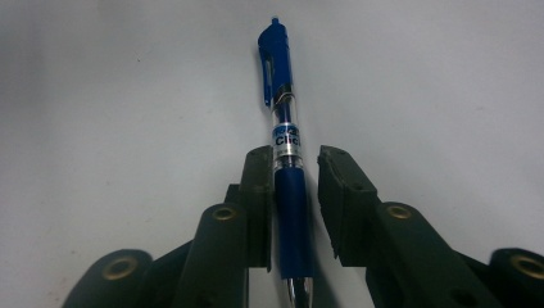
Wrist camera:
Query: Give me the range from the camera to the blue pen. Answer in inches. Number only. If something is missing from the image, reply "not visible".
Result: 3.8
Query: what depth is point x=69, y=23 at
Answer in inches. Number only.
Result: 6.8
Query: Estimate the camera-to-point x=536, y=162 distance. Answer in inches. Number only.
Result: 4.5
